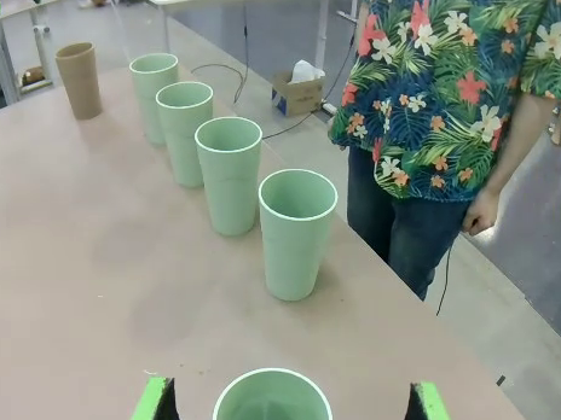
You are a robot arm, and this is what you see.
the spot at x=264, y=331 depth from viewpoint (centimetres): 53.0
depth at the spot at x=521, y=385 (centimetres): 141.0
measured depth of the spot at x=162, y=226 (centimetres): 66.0
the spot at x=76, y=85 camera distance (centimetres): 83.4
